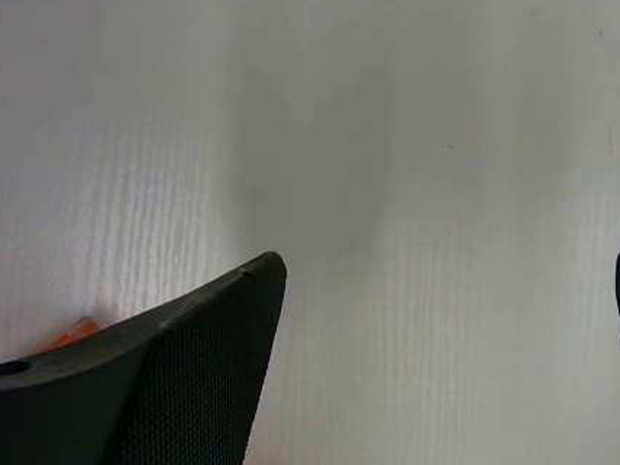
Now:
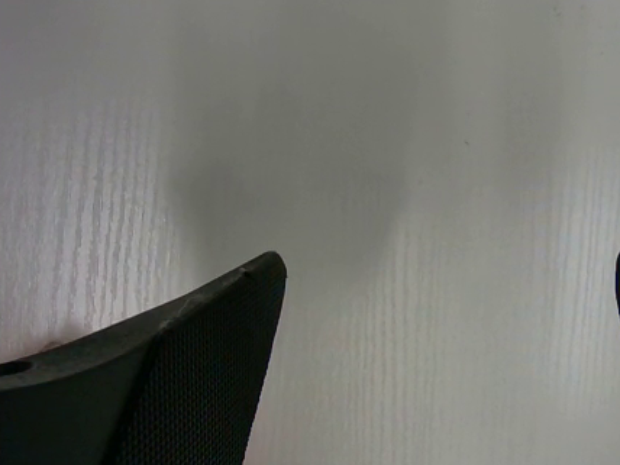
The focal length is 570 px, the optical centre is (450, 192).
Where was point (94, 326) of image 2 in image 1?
[119, 307]
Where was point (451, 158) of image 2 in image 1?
[444, 160]
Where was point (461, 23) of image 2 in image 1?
[453, 37]
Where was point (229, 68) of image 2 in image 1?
[241, 79]
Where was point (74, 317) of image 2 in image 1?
[103, 297]
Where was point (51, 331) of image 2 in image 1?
[83, 308]
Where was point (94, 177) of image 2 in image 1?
[123, 174]
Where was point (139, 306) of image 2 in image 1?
[158, 289]
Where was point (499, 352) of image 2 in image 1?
[491, 344]
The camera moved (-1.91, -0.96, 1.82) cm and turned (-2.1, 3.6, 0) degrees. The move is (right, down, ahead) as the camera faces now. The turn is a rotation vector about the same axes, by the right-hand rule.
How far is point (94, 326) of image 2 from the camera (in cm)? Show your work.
Same point in image 1: (119, 307)
Lens distortion: small
With the camera's turn undone = (119, 307) rotated by (2.1, -3.6, 0) degrees = (72, 290)
Disparity in y = 290 - 326 = -36 px
Pixels from centre = 290 - 192 = 98 px
Depth = (focal length * move down - pixels from centre * move ahead) / disparity = (570 * (-0.96) - 98 * 1.82) / (-36) = (-547.2 - 178.36) / (-36) = -725.56 / (-36) = 20.2 cm
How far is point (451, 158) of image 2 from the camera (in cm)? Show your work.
Same point in image 1: (444, 160)
Lens distortion: small
With the camera's turn undone = (444, 160) rotated by (2.1, -3.6, 0) degrees = (408, 139)
Disparity in x = 408 - 451 = -43 px
Pixels from centre = 408 - 450 = -42 px
Depth = (focal length * move right - pixels from centre * move ahead) / disparity = (570 * (-1.91) - (-42) * 1.82) / (-43) = (-1088.7 - (-76.44)) / (-43) = -1012.26 / (-43) = 23.5 cm
